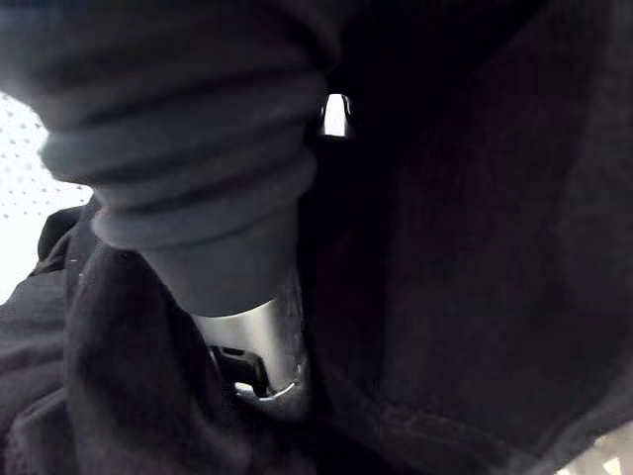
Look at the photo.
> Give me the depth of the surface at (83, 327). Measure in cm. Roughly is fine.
7 cm from the camera.
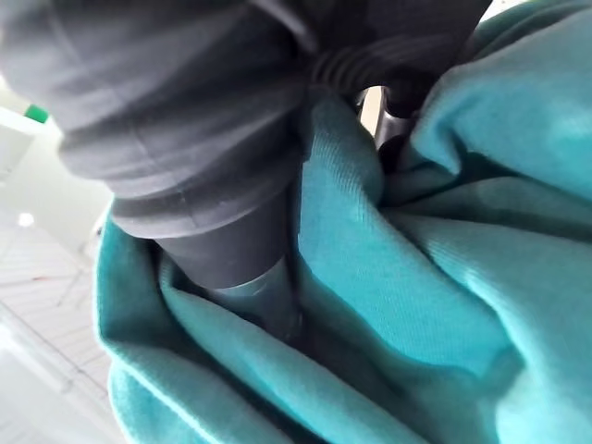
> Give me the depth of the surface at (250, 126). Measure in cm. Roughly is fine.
6 cm from the camera.
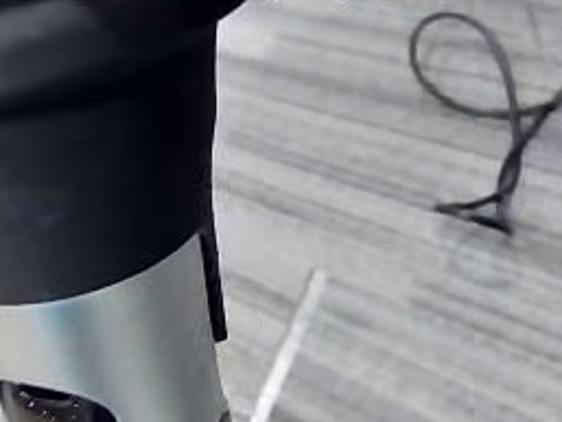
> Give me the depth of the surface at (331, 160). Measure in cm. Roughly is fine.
61 cm from the camera.
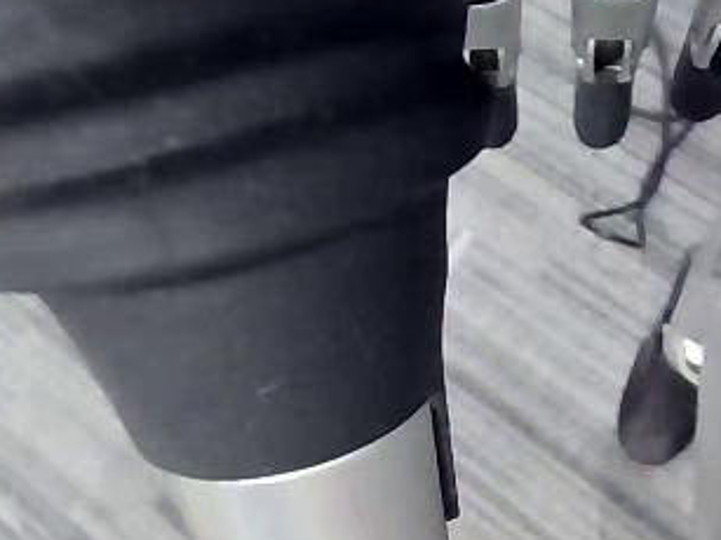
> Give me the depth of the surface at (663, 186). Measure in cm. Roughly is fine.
56 cm from the camera.
